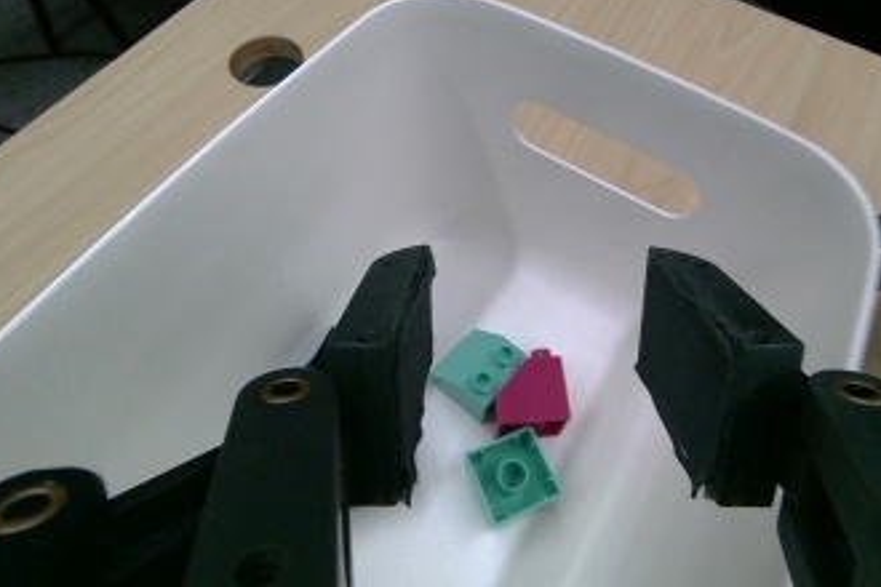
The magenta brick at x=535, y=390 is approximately 0.03 meters in width.
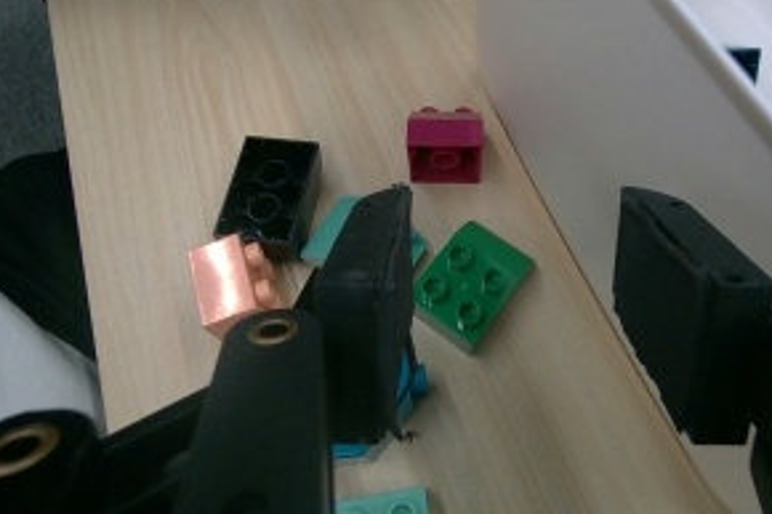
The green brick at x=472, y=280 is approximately 0.03 meters in width.
